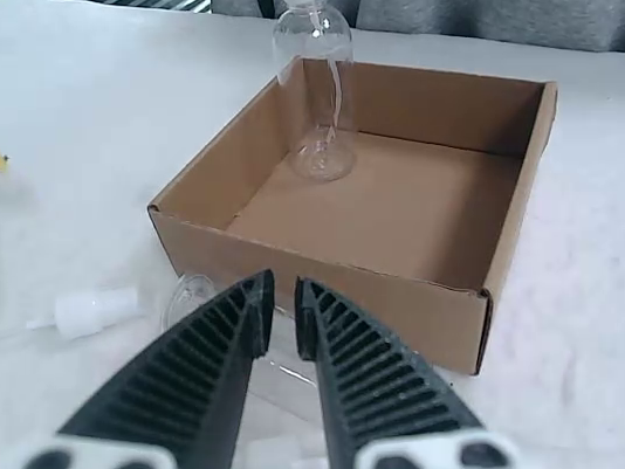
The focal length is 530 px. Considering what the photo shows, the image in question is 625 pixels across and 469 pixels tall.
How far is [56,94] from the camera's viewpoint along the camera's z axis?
46.4 centimetres

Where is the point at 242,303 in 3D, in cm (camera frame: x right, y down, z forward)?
(-1.7, 1.7, 13.0)

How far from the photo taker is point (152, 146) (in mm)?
395

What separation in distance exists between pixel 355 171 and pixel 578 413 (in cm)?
18.9

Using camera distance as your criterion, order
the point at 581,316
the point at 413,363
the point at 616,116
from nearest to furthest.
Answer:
the point at 413,363, the point at 581,316, the point at 616,116

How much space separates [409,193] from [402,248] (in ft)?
0.149

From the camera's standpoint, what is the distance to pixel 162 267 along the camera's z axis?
0.995 feet

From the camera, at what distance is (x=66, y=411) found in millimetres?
242

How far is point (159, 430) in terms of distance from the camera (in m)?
0.088

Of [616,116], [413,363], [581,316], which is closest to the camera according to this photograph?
[413,363]

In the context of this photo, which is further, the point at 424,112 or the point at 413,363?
the point at 424,112

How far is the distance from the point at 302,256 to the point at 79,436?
14.4cm

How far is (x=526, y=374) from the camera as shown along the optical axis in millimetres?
233

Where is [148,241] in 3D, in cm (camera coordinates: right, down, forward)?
(-10.0, 0.4, 32.0)

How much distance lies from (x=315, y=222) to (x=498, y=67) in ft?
0.756

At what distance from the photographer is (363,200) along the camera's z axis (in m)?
0.326

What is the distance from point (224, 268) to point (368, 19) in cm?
33.4

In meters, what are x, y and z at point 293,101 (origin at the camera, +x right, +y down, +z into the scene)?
(-0.012, -0.084, 0.331)

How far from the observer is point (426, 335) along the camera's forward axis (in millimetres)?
229

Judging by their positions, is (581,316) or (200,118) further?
(200,118)

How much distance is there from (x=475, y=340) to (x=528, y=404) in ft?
0.118

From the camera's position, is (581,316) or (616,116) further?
(616,116)

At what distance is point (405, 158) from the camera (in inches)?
13.82
